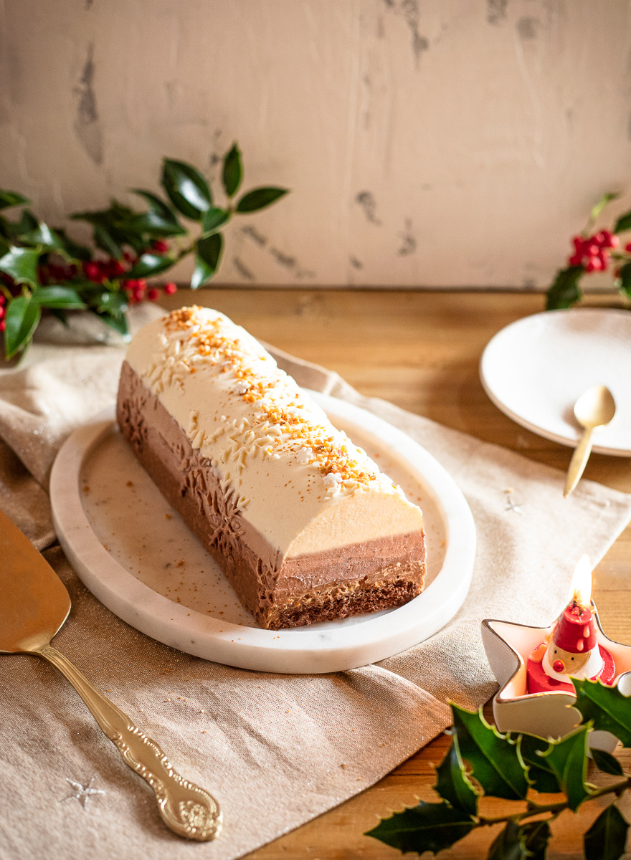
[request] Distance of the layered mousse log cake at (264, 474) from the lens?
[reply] Approx. 66.3 centimeters.
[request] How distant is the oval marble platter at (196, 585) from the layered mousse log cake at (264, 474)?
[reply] Approx. 8.3 centimeters.
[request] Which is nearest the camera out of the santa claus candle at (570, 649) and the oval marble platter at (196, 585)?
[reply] The santa claus candle.
